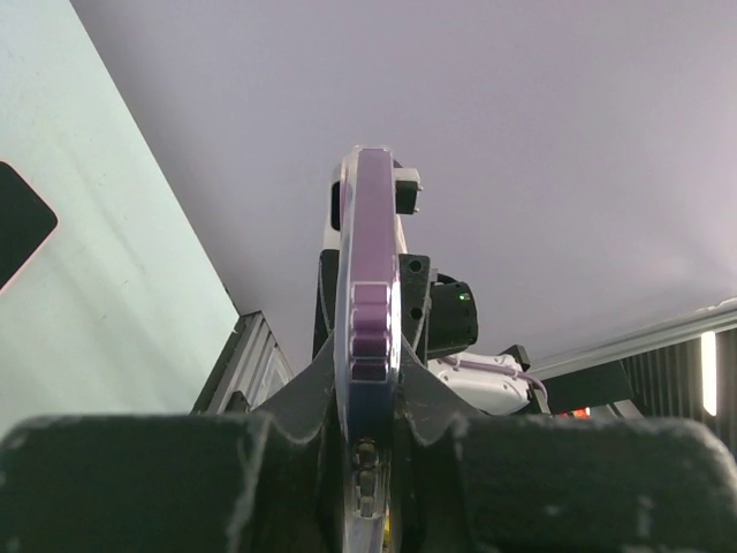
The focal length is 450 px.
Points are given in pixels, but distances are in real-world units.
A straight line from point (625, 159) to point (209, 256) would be 73.9 centimetres long.
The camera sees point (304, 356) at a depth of 90.9 centimetres.
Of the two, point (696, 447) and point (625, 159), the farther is point (625, 159).
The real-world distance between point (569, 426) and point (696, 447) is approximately 0.9 centimetres.
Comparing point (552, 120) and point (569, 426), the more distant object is point (552, 120).
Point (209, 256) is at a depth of 79.7 centimetres.
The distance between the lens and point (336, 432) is 9.1 centimetres.
